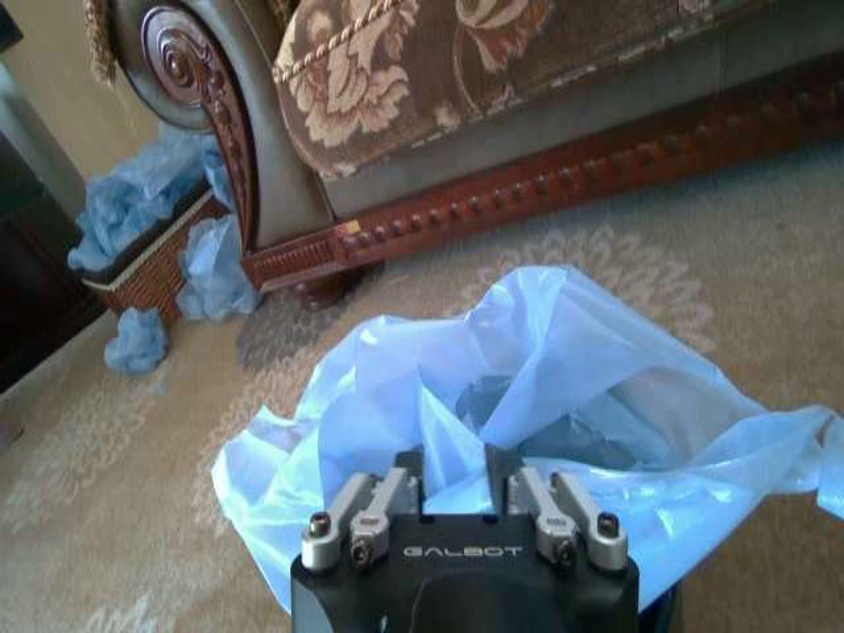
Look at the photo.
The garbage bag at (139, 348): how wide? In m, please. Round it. 0.15 m
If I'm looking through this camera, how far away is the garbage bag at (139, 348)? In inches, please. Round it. 46 in
